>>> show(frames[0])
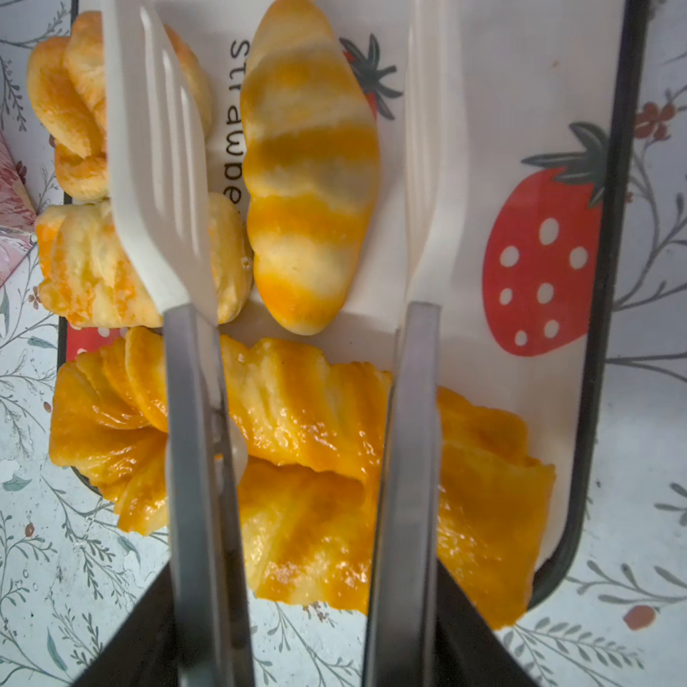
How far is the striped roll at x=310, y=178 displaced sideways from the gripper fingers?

Right by 0.4 centimetres

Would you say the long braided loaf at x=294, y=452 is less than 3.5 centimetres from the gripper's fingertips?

Nope

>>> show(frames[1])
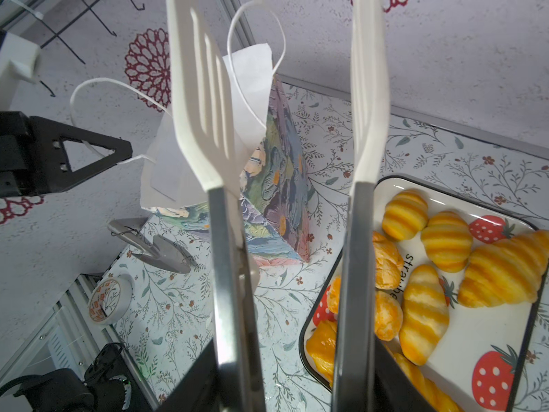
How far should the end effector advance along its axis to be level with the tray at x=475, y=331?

15.2 centimetres

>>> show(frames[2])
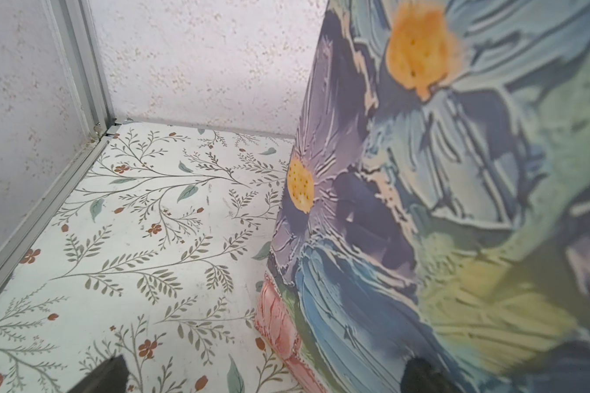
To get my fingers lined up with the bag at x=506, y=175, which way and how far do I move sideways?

Right by 4.6 centimetres

